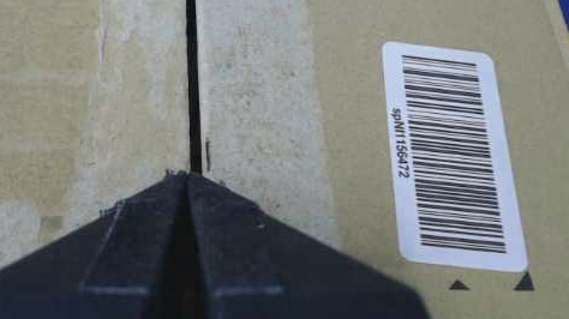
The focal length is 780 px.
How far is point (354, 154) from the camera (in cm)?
17.7
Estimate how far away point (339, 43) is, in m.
0.192
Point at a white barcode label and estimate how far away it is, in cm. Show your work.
Location: (456, 209)
Opposite edges: (393, 163), (508, 151)
Size in pixels = √((508 - 393)² + (163 - 151)²) = 116 px
Physical size ≈ 2.8 cm
Distance = focal length × physical size / size in pixels = 780 × 2.8 / 116 = 18.8 cm
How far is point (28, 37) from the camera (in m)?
0.189
